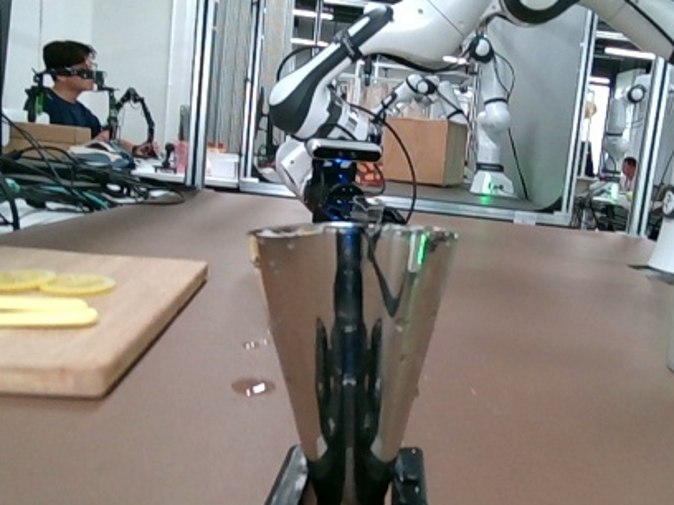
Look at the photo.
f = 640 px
Prompt: Assess if the surface at column 101, row 504 is at a larger distance from the camera than the surface at column 337, row 151.
Response: no

Prompt: I'd like the distance from the camera to the surface at column 413, row 372. Give it in inches. Digits only.
Response: 4.6

Prompt: Determine whether the surface at column 96, row 390 or the surface at column 532, row 235 is closer to the camera.
Response: surface at column 96, row 390

